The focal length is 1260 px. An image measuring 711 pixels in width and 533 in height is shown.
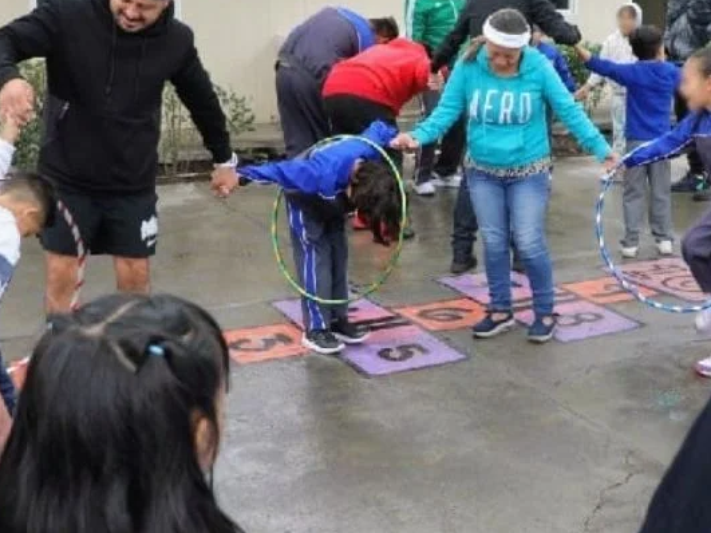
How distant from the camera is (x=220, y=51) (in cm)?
1231

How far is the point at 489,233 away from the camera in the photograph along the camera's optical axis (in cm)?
646

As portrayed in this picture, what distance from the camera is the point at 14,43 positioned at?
5.22 meters

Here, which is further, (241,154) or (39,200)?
(241,154)

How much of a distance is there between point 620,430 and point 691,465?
3.93m

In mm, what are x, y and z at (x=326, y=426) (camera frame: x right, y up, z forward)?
(-118, -666, 5296)

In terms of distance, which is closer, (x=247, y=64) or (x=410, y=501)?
(x=410, y=501)

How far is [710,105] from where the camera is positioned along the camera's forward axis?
5764mm

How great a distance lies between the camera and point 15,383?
452cm

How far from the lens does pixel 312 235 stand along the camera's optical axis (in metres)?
6.11

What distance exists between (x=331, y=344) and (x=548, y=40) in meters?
3.50

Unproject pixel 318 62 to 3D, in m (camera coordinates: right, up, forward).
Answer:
(-0.20, 1.13, 6.98)

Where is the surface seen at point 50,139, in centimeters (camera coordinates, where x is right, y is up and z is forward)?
(-129, 54, 552)

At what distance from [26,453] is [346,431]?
3.38 m

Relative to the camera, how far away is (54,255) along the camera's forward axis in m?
5.67

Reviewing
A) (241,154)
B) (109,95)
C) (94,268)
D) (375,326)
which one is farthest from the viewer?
(241,154)

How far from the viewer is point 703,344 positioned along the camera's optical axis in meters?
6.34

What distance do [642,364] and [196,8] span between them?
24.2 ft

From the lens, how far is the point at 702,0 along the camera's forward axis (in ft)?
31.4

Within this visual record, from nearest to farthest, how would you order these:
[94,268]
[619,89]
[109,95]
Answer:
1. [109,95]
2. [94,268]
3. [619,89]

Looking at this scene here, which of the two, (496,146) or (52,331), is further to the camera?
(496,146)

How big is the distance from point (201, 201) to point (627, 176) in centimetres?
346

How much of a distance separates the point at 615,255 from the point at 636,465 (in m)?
3.48
